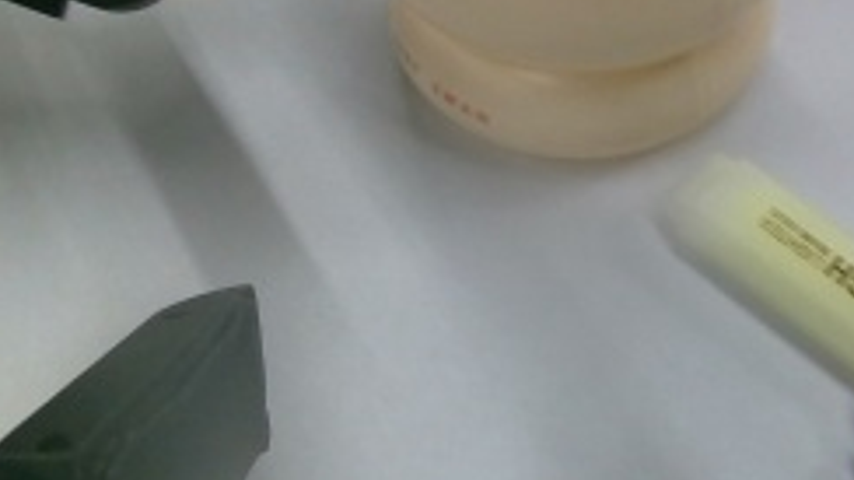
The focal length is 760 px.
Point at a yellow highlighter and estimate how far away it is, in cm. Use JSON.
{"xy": [796, 271], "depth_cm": 16.9}
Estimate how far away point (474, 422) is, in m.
0.170
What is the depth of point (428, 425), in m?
0.170
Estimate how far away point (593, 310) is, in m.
0.181
